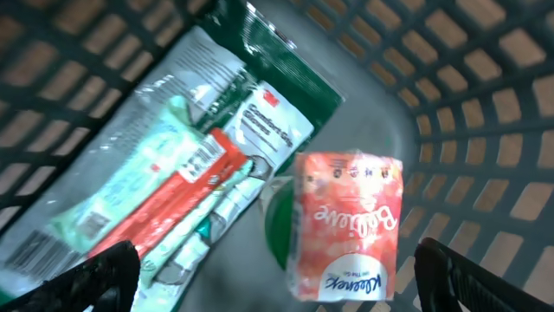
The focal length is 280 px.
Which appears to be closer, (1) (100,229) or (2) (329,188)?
(2) (329,188)

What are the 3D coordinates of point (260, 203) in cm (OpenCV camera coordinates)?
(-1.5, 3.8, 23.4)

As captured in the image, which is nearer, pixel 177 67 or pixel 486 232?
pixel 486 232

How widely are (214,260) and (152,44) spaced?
0.582 ft

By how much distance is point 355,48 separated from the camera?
23.3cm

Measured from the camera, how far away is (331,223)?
138mm

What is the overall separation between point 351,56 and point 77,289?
9.47 inches

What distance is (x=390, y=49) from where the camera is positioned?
0.21 meters

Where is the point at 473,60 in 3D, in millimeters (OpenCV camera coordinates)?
(122, -60, 174)

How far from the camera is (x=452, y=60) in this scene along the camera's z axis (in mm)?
184

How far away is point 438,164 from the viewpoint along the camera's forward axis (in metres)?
0.22

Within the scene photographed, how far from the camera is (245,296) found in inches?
9.50

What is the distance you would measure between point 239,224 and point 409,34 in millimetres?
194

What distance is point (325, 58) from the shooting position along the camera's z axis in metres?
0.25

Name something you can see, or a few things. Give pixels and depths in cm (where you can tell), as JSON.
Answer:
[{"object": "clear-and-green packet", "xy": [143, 173]}, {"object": "orange packet", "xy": [347, 220], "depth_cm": 13.8}]

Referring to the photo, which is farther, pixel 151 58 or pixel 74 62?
pixel 151 58

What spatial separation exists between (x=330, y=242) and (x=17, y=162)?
0.19 m

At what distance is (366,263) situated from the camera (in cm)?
14.0
